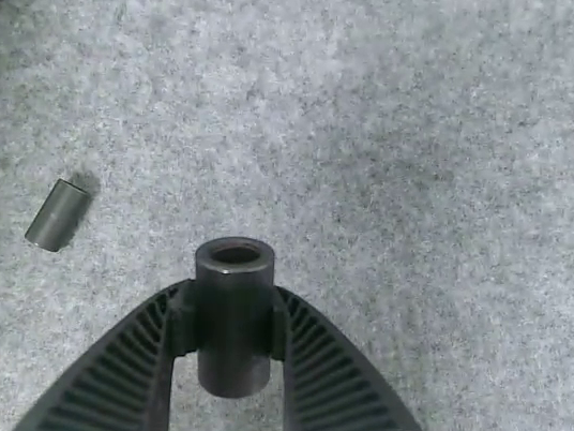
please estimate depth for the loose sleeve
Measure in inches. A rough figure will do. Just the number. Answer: 9
